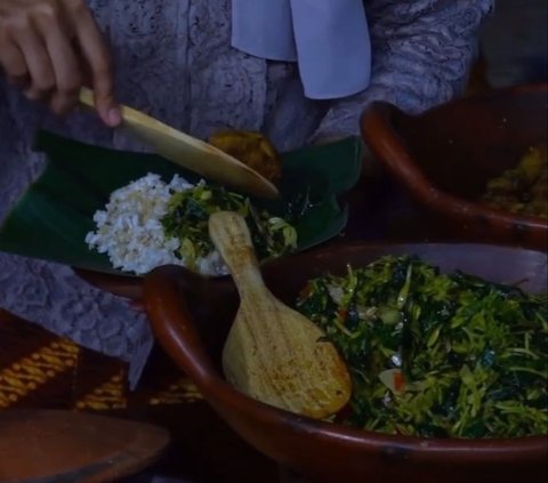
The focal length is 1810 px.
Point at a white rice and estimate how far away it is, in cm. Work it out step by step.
Pixel: (143, 228)
Endpoints: (105, 207), (223, 274)
Size in the image = √((223 - 105)² + (274 - 207)²) = 136 px
True size ≈ 13.7 cm
Distance = focal length · true size / size in the image = 1810 · 13.7 / 136 = 182.3 cm
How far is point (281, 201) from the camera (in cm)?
188.9
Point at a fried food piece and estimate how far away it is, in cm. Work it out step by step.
Pixel: (250, 151)
Endpoints: (216, 133), (281, 169)
Size in the image = √((281 - 216)² + (169 - 133)²) = 74 px
True size ≈ 7.8 cm
Distance = focal length · true size / size in the image = 1810 · 7.8 / 74 = 190.8 cm
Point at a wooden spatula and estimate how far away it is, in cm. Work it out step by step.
Pixel: (275, 337)
Endpoints: (211, 216), (319, 417)
Size in the image = √((319 - 211)² + (417 - 216)²) = 228 px
True size ≈ 19.6 cm
Distance = focal length · true size / size in the image = 1810 · 19.6 / 228 = 155.6 cm
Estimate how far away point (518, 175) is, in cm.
188.5
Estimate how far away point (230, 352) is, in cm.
154.5
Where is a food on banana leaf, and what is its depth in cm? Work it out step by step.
Pixel: (177, 226)
Endpoints: (88, 233), (293, 228)
Size in the image = √((293 - 88)² + (233 - 228)²) = 205 px
True size ≈ 20.9 cm
Distance = focal length · true size / size in the image = 1810 · 20.9 / 205 = 184.5 cm
